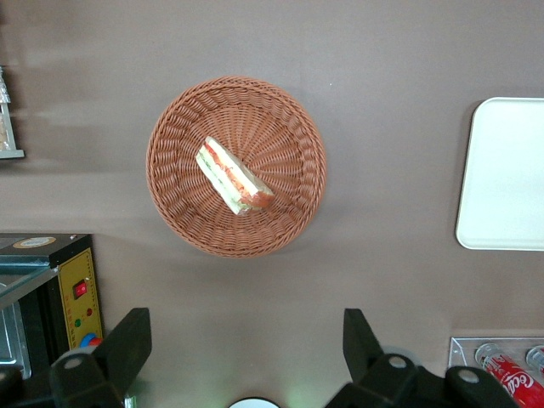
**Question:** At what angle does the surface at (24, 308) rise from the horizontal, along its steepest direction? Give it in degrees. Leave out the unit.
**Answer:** 1

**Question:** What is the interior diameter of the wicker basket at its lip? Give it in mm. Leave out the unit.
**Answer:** 275

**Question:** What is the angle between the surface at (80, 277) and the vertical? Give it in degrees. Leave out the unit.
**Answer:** 2

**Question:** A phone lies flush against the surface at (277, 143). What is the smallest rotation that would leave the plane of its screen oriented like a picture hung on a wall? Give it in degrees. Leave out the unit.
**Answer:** 88

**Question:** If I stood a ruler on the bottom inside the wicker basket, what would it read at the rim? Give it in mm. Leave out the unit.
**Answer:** 42

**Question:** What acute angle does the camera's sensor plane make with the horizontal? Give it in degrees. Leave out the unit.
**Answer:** 12

